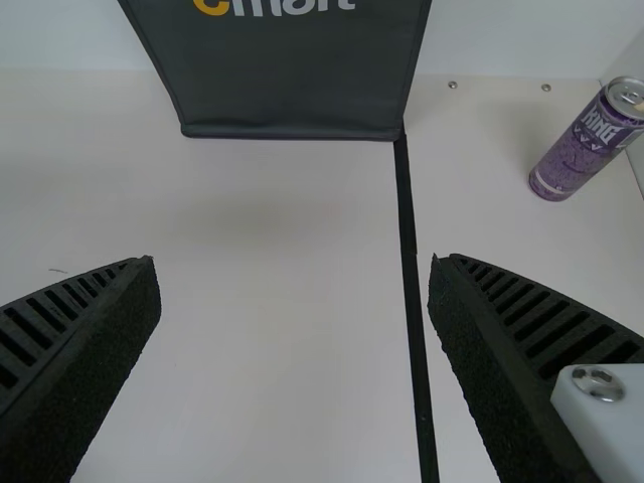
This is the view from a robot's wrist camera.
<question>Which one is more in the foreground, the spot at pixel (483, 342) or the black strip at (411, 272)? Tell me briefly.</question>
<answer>I'd say the spot at pixel (483, 342).</answer>
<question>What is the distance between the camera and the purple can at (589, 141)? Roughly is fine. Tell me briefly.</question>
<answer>40 cm or so.</answer>
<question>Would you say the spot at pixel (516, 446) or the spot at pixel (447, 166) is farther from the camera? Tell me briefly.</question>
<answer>The spot at pixel (447, 166) is further.</answer>
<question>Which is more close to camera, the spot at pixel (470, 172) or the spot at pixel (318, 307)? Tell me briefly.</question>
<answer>The nearer one is the spot at pixel (318, 307).</answer>
